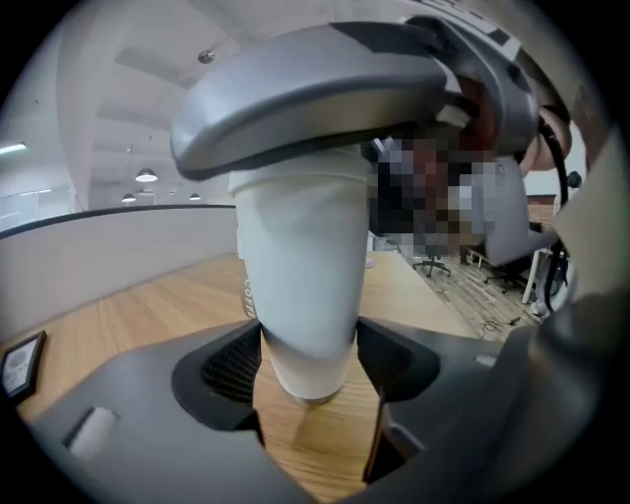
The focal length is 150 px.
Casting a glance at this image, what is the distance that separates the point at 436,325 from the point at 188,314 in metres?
0.421

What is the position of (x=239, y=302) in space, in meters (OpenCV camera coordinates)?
(-0.144, 0.107, 0.272)

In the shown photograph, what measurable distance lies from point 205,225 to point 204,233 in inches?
1.48

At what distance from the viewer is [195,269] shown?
47.3 cm

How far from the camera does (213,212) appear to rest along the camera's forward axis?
25.45 inches

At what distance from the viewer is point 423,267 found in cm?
238.7

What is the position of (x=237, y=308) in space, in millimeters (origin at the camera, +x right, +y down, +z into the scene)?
(-139, 112, 252)

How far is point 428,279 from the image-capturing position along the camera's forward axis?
6.432ft

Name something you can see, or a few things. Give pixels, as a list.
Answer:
- white bottle [300, 286]
- grey arch [325, 90]

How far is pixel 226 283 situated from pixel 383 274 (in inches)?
16.54

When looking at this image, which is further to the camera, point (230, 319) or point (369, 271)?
point (369, 271)

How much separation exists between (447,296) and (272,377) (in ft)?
7.238

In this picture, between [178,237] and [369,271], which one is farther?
[178,237]

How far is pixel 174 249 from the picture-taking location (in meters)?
0.469

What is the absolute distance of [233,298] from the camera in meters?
0.285

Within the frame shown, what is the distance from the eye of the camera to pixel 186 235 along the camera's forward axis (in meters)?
0.519

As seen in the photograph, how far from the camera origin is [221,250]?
0.706 m
